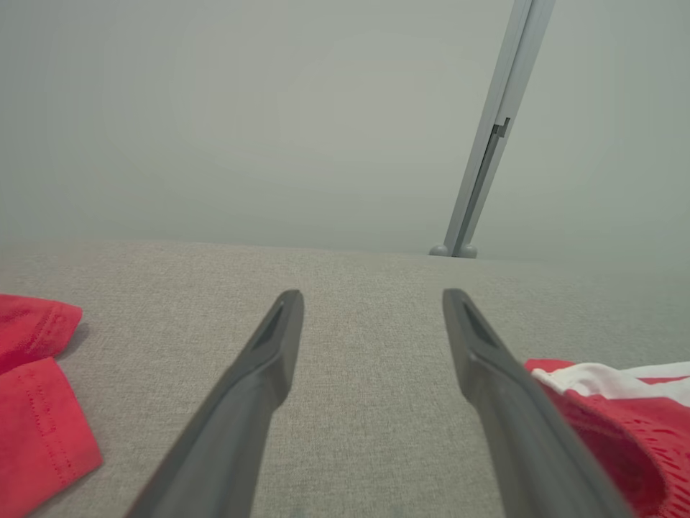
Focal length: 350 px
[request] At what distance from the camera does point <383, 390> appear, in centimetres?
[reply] 22.6
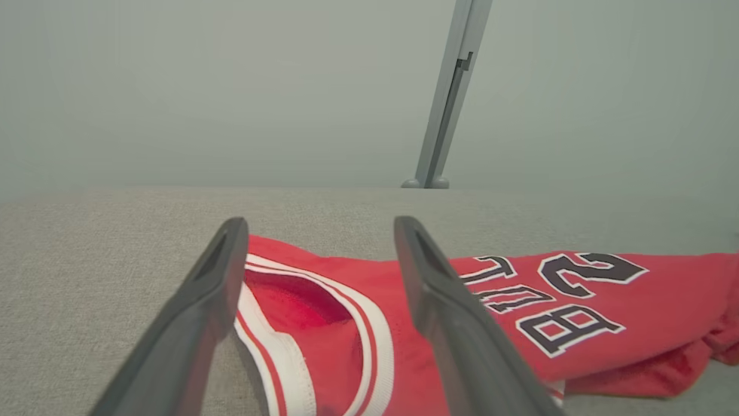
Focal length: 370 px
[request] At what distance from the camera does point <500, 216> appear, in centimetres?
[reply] 44.4
